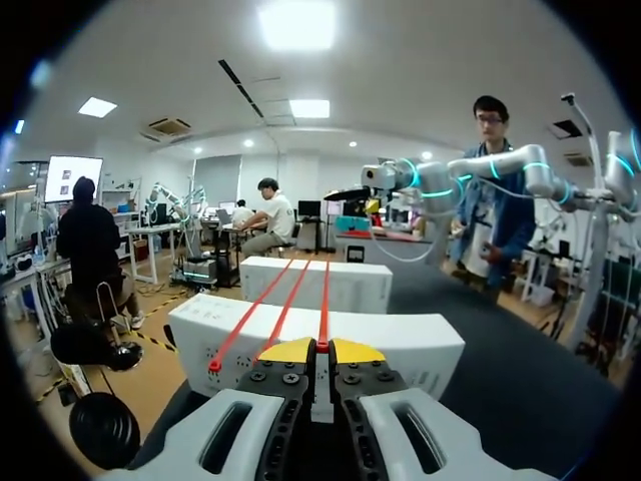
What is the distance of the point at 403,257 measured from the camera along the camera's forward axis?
1.876 meters

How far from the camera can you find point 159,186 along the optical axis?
1.890 m

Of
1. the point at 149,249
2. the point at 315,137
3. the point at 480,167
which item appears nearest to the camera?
the point at 480,167

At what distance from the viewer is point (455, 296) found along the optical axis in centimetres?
53.7

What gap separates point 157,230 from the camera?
2.168 metres

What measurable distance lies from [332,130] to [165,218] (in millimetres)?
3884

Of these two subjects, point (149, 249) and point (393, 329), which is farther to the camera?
point (149, 249)

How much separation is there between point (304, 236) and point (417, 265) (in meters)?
4.295

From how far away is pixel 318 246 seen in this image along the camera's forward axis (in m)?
5.070

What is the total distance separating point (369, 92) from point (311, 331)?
3048 millimetres

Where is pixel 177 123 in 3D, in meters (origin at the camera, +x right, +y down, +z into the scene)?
(-2.624, -2.207, 2.609)

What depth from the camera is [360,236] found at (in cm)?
189.2

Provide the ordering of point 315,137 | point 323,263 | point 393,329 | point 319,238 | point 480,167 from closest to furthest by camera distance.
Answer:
point 393,329, point 323,263, point 480,167, point 315,137, point 319,238

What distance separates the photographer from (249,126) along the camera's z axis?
11.249ft

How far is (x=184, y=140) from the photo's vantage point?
3339 mm

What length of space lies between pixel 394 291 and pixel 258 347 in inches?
19.94

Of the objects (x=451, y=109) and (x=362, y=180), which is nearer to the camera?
(x=362, y=180)

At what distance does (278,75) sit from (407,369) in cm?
282.8

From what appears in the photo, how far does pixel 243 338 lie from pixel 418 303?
0.467m

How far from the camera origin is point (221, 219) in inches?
90.84

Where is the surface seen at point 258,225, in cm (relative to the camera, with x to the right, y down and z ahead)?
(-75.9, -24.8, 234.6)

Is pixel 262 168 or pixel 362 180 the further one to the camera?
pixel 262 168

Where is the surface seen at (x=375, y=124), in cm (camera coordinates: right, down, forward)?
(91.6, -225.8, 335.9)
